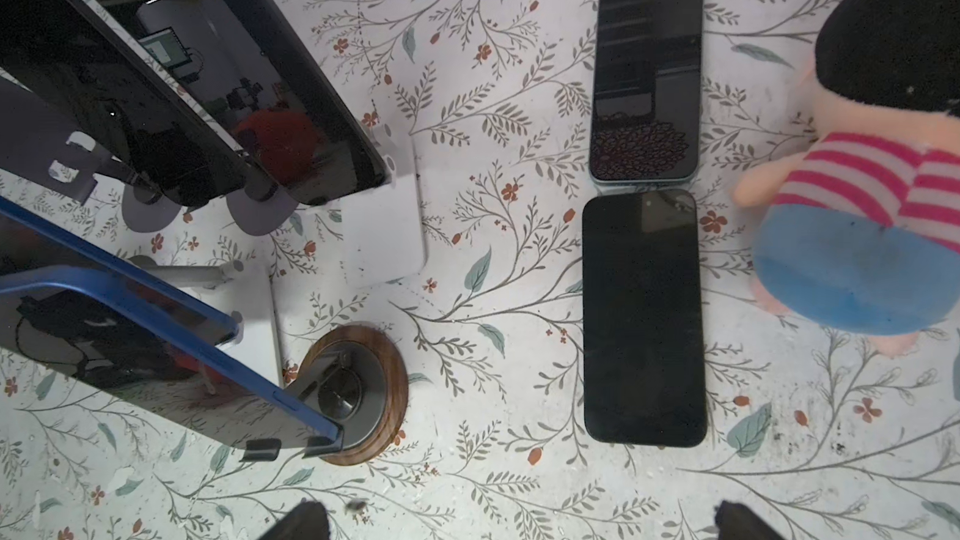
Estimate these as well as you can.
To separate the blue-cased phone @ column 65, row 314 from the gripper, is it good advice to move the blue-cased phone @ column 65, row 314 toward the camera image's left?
yes
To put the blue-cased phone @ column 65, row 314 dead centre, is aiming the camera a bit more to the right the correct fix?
no
